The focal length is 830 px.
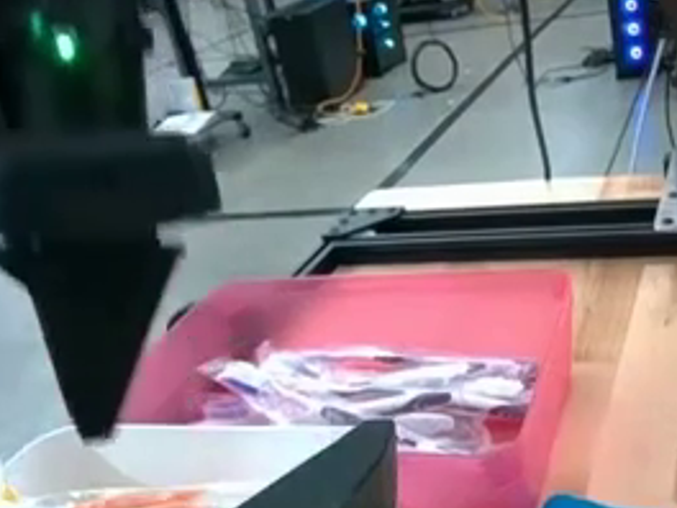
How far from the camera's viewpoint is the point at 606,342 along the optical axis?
0.531 meters

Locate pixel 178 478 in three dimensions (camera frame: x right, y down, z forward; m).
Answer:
(-0.076, 0.109, 0.412)

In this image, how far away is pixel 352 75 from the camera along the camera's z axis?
4.888 metres

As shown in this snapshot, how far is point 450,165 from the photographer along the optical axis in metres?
3.595

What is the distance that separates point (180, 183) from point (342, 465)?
168 millimetres

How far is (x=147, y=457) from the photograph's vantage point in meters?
0.420

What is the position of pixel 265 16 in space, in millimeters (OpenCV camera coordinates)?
(-364, -1256, 4654)

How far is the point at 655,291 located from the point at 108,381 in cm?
41.0

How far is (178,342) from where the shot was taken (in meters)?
0.558

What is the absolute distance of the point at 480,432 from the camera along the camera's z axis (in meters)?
0.458

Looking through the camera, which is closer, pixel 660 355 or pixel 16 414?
pixel 660 355

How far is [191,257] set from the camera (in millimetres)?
3298

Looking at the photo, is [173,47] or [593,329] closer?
[593,329]

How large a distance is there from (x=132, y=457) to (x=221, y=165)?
3.932 meters

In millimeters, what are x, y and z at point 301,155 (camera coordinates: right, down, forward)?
(-160, -469, 4142)

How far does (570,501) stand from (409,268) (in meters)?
0.343

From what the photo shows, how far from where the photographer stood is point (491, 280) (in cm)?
52.8

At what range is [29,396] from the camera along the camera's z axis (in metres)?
2.588

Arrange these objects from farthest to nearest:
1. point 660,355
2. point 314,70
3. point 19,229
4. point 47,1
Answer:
point 314,70 → point 660,355 → point 47,1 → point 19,229

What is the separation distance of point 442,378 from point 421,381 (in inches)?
0.48

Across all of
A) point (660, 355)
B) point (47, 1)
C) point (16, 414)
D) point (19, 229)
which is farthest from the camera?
point (16, 414)

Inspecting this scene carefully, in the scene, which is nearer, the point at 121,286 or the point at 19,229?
the point at 19,229

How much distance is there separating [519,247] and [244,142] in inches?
158.26
